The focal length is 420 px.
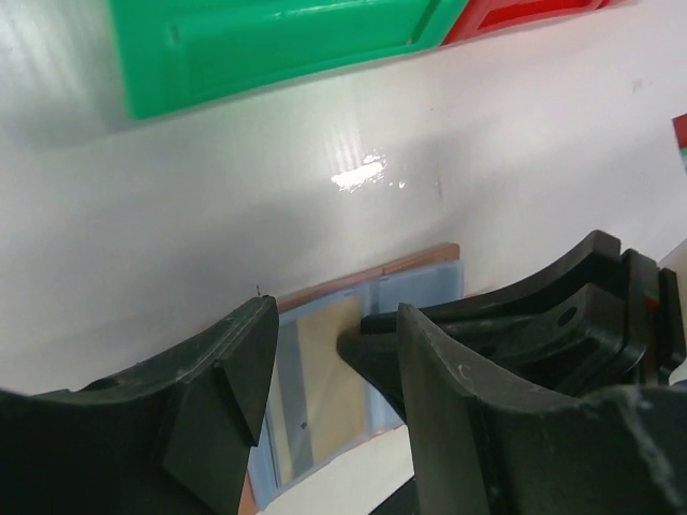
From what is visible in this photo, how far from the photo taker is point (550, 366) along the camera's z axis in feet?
0.422

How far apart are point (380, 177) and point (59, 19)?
133 mm

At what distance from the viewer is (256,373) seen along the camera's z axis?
119mm

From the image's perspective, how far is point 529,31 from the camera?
24.1 centimetres

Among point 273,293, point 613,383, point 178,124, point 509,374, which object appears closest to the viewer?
point 509,374

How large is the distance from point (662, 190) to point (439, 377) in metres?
0.460

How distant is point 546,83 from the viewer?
262 mm

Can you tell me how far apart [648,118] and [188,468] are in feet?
1.425

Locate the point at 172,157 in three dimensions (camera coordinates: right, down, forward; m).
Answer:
(-0.061, -0.036, 0.148)

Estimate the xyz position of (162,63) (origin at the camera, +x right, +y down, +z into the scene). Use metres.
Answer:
(-0.045, -0.048, 0.103)

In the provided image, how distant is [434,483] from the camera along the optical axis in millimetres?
81

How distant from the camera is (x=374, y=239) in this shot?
21.1cm

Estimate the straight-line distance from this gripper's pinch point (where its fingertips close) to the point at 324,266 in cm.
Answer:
5.0

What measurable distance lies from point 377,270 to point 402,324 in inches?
3.44

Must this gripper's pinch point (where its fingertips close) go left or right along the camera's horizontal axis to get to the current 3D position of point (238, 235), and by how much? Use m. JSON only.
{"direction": "left", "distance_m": 0.039}

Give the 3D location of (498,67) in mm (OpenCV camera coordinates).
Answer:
(85, -107, 233)

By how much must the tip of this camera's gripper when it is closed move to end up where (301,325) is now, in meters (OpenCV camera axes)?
(-0.016, 0.015, 0.044)

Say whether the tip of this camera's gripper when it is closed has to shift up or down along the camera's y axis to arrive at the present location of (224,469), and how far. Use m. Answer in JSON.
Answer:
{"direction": "down", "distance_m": 0.030}

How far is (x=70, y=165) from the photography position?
0.132 meters

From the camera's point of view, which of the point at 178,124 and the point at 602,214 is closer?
the point at 178,124

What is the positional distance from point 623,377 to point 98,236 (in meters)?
0.168

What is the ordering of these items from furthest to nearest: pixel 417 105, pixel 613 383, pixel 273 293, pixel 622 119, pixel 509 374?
pixel 622 119 → pixel 417 105 → pixel 273 293 → pixel 613 383 → pixel 509 374

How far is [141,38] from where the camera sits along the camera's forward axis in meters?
0.094

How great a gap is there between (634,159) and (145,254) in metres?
0.396

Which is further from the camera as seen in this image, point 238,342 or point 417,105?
point 417,105

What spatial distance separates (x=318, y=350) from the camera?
0.663 ft

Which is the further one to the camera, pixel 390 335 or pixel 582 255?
pixel 390 335
